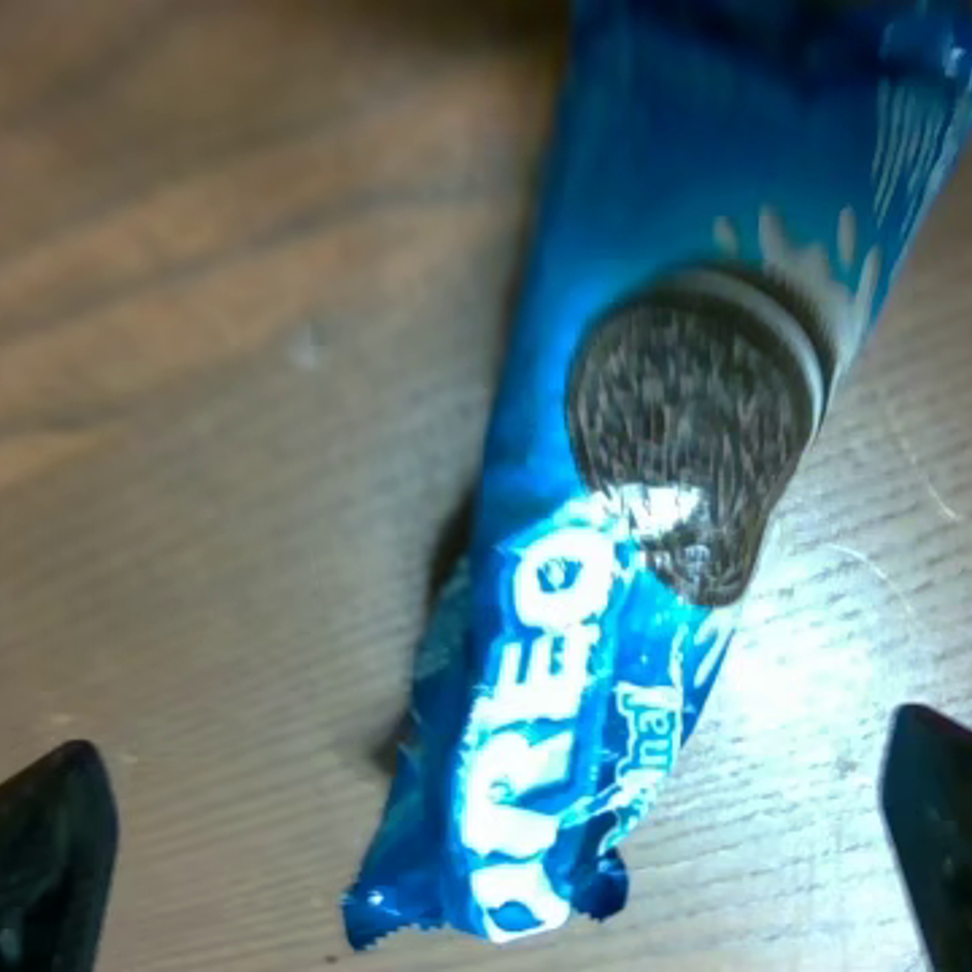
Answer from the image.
**Question:** In a straight line, how far is the blue packet from the fingertips? (Unit: cm)
**Answer:** 8.7

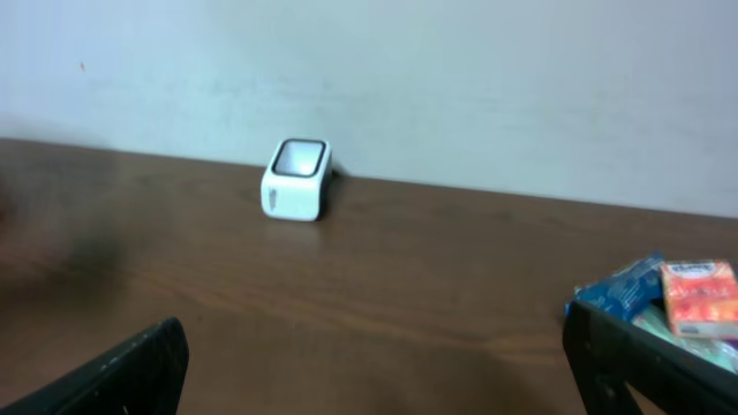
**Question:** In a straight line, how far is the blue packet from the fingertips? (Unit: cm)
**Answer:** 37.9

